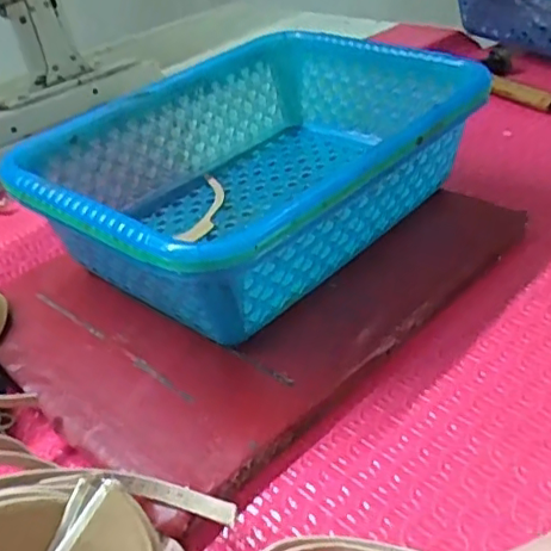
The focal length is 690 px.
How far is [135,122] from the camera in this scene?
0.636 m

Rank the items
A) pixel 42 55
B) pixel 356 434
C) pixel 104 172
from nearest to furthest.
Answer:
pixel 356 434 → pixel 104 172 → pixel 42 55

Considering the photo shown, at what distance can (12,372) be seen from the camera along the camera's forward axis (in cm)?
51.2

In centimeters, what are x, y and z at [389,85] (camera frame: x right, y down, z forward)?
(11.3, -18.8, 67.7)

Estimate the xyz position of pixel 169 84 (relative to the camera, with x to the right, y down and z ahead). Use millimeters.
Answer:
(-99, -180, 649)

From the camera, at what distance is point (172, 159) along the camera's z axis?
2.206ft

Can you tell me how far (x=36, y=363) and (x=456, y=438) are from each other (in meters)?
0.305

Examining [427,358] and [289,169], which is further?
[289,169]

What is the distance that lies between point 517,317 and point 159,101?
1.229 ft

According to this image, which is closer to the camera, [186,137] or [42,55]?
[186,137]

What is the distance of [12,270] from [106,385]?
0.216 m

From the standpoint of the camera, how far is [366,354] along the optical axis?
49.9 cm

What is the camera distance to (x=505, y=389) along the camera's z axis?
0.457 meters

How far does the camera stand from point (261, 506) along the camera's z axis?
40.6cm

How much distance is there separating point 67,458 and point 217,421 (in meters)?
0.104

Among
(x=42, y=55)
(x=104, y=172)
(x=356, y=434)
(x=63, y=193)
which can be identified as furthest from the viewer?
(x=42, y=55)

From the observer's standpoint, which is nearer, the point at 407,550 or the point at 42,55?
the point at 407,550

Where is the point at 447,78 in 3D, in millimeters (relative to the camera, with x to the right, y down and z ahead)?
(158, -181, 628)

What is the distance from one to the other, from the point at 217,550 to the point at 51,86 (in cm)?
76.2

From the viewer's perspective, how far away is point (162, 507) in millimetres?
391

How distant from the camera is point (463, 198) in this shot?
63.5 cm

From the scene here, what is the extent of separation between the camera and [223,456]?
0.420 metres

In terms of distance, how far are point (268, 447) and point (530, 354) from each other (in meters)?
0.197
